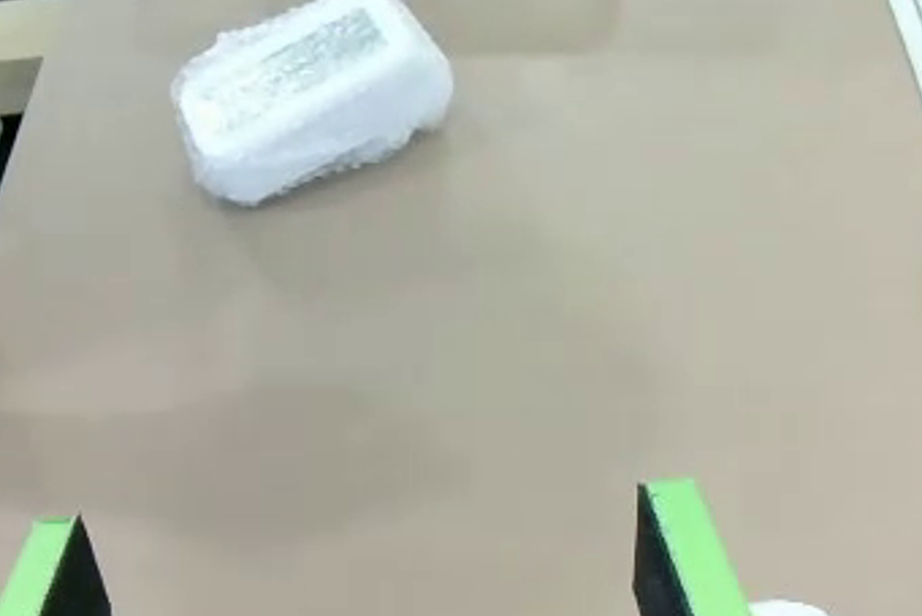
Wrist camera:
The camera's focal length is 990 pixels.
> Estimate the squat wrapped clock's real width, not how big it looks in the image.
100 mm
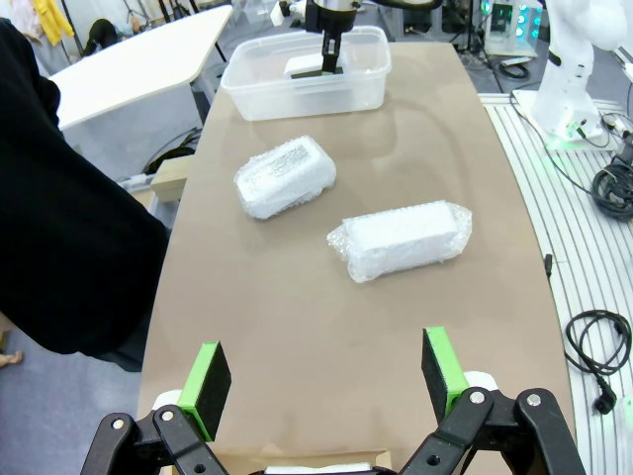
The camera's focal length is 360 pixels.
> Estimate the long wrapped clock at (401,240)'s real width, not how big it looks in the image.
81 mm
